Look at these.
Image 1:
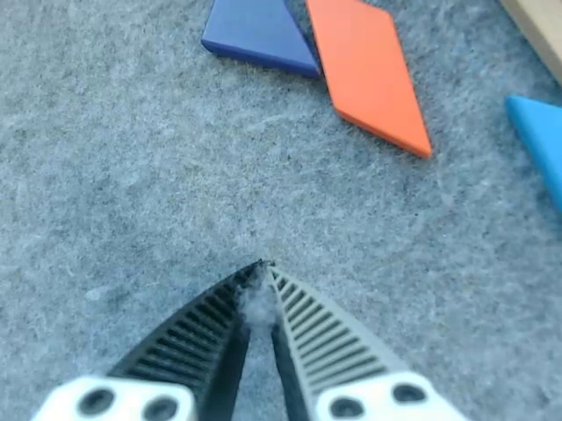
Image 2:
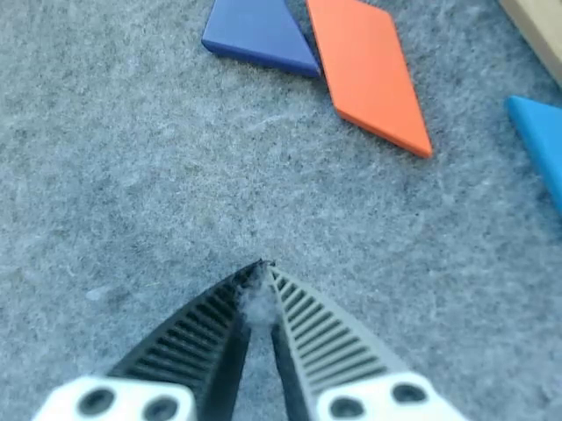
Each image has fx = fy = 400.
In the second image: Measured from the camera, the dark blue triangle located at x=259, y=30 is 5.4 in away.
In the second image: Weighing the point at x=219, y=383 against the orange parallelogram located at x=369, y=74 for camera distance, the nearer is the point at x=219, y=383.
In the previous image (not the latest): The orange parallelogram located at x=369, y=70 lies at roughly 5.0 in from the camera.
